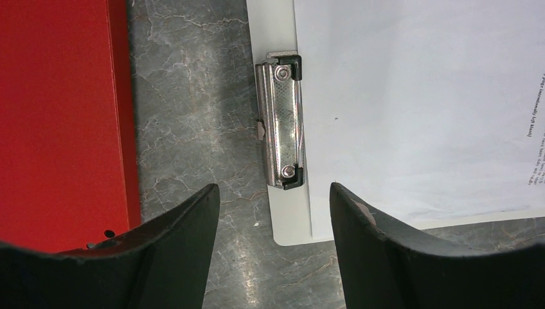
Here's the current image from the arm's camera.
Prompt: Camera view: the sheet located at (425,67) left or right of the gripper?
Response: Looks like right.

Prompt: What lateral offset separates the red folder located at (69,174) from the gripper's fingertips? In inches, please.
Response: It comes to 5.4 in left.

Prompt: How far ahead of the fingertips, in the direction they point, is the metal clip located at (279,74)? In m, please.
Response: About 0.075 m, forward only.

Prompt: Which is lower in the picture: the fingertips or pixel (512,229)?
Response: In the picture, pixel (512,229) appears lower than the fingertips.

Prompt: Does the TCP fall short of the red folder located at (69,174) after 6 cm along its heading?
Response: No

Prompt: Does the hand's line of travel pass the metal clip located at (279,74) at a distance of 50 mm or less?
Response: Yes

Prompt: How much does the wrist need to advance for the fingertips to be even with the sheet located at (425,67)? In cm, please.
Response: 8.3 cm forward.

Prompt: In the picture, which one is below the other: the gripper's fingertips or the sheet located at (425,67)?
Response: In the picture, the gripper's fingertips are below the sheet located at (425,67).

